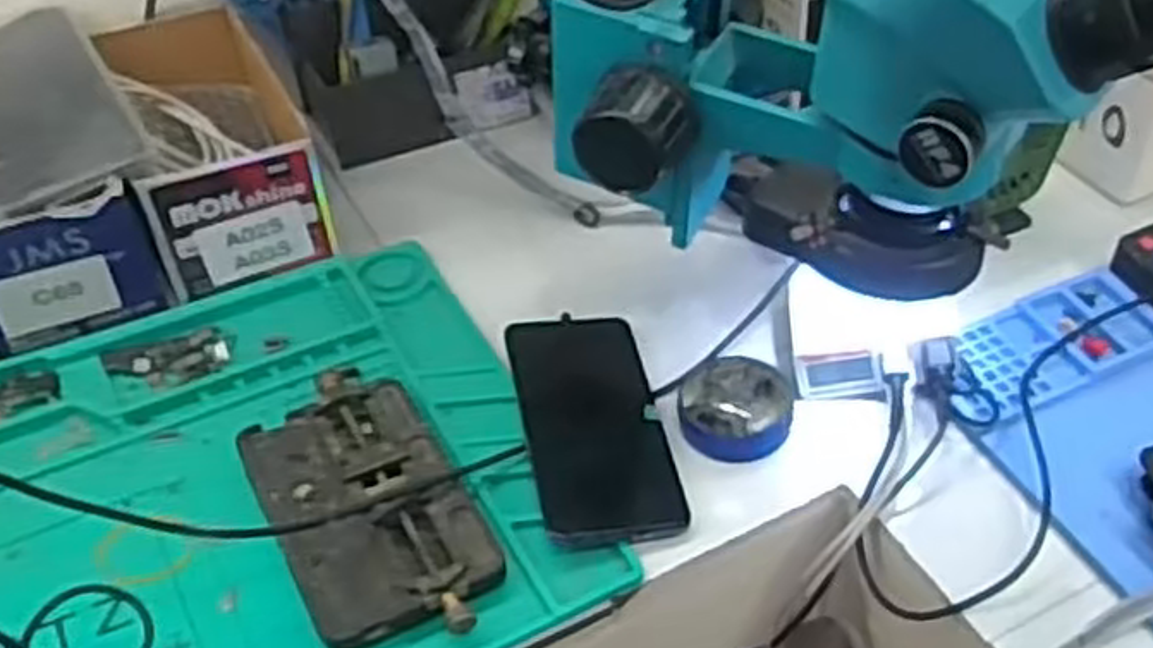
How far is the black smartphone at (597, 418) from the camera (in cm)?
62.5
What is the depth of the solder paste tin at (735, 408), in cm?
64.2
